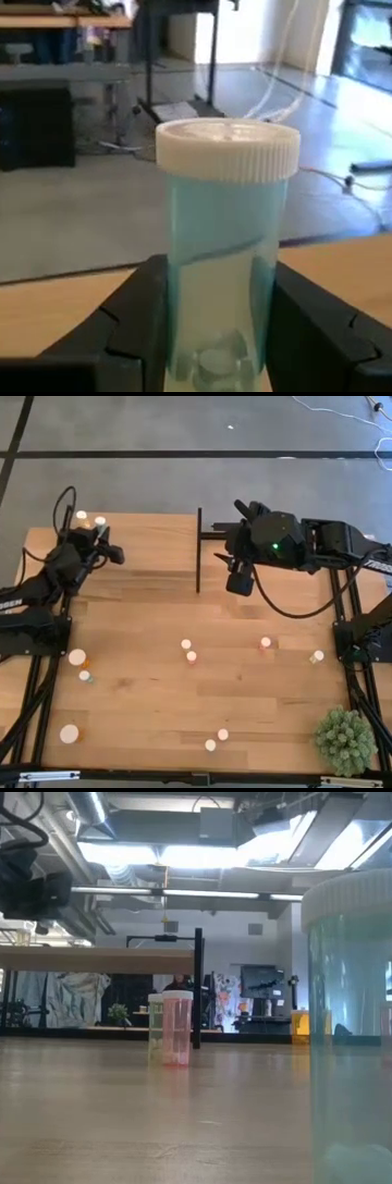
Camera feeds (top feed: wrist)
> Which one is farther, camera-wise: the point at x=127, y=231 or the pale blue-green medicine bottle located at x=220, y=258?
The point at x=127, y=231
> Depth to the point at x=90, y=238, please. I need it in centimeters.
188.6 cm
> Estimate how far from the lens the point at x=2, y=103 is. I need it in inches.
89.2 in
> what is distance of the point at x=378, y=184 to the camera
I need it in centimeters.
258.3 cm
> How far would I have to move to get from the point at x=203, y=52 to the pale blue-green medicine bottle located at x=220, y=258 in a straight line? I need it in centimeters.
418.6 cm
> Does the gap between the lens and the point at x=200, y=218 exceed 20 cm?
No
